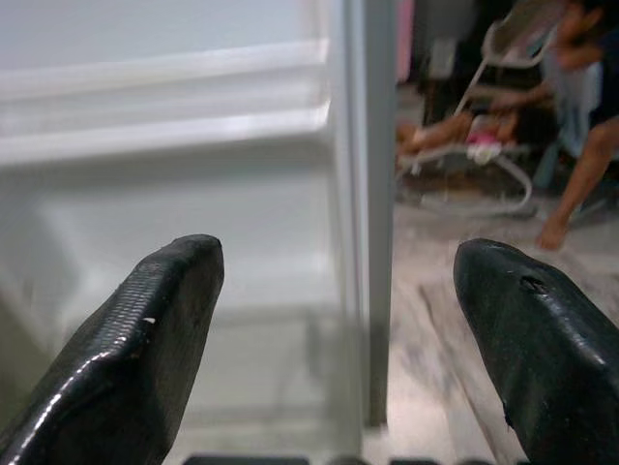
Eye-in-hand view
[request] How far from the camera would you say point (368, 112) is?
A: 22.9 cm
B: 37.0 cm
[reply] B
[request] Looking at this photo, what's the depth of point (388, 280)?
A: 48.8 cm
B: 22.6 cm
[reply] A
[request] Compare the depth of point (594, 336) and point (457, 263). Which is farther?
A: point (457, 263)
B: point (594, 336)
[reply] A
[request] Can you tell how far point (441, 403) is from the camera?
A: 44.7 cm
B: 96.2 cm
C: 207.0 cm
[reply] B
